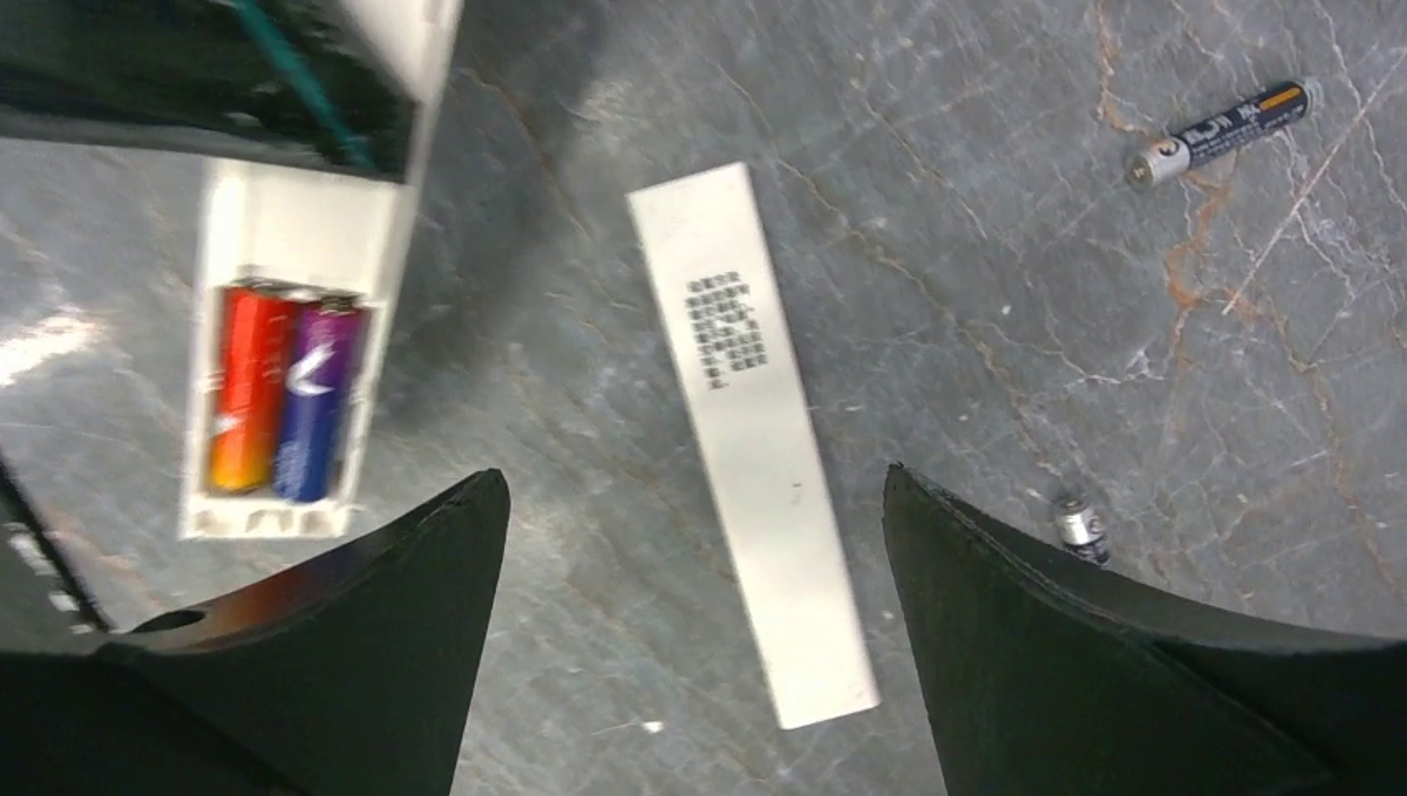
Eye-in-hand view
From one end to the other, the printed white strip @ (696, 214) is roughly 15 centimetres.
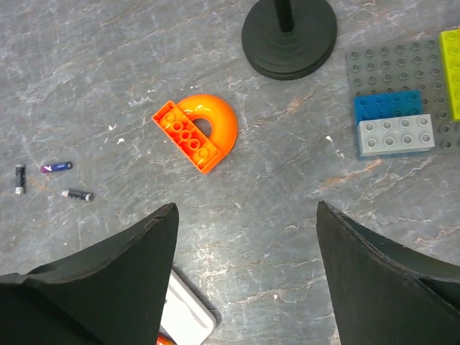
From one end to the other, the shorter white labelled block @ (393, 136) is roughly 7 centimetres.
